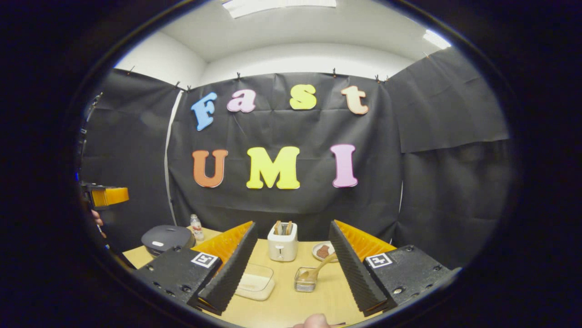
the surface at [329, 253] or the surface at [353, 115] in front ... The surface at [329, 253]
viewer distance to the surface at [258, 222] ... 93 cm
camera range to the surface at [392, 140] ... 93 cm
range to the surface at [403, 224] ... 78 cm
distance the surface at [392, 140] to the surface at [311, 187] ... 75 cm
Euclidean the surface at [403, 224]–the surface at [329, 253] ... 67 cm
